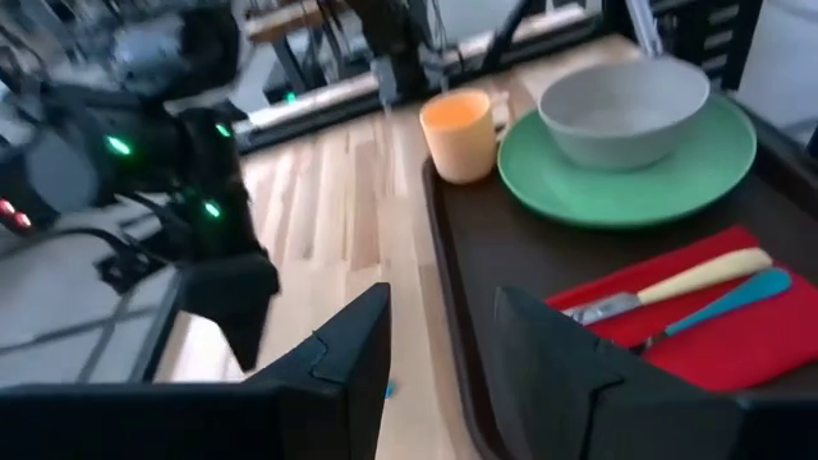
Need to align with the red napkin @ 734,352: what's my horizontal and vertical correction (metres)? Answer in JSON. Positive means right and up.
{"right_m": 0.225, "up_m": -0.128}
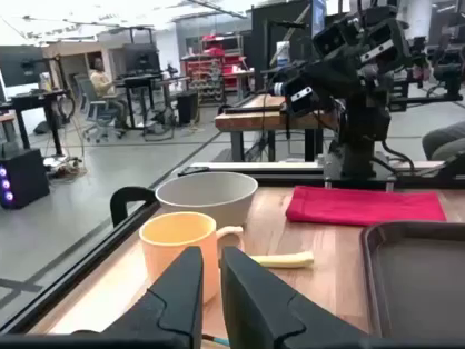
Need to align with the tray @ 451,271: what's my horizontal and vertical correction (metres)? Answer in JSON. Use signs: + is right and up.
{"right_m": 0.296, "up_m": -0.157}
